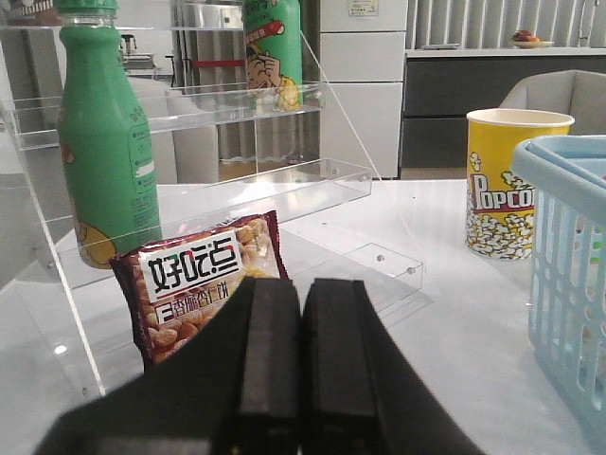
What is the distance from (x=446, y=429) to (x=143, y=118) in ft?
1.122

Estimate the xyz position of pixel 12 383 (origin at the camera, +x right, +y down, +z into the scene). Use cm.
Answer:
(-24.6, 14.9, 39.4)

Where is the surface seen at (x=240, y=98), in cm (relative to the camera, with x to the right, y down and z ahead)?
(-6.6, -11.1, 47.8)

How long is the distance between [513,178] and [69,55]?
0.474m

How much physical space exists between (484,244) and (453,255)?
41 mm

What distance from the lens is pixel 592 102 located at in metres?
1.578

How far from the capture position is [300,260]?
604mm

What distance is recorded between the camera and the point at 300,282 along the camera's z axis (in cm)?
54.6

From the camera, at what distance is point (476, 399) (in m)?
0.368

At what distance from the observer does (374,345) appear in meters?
0.088

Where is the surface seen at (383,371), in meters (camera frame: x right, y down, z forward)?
(0.014, 0.028, 0.080)

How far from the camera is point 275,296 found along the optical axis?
107 millimetres

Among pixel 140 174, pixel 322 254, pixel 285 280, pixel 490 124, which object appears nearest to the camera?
pixel 285 280

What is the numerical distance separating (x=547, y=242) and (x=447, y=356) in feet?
0.441

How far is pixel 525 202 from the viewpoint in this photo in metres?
0.559

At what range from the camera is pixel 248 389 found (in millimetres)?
75

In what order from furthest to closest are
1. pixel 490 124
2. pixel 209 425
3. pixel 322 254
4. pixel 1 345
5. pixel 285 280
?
pixel 322 254 → pixel 490 124 → pixel 1 345 → pixel 285 280 → pixel 209 425

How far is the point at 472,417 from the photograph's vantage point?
35.1 cm

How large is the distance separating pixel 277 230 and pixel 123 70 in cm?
17.9

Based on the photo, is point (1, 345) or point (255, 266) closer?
point (255, 266)

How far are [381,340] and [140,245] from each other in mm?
313

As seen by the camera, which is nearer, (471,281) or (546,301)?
(546,301)

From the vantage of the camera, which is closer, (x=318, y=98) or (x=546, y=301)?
(x=546, y=301)
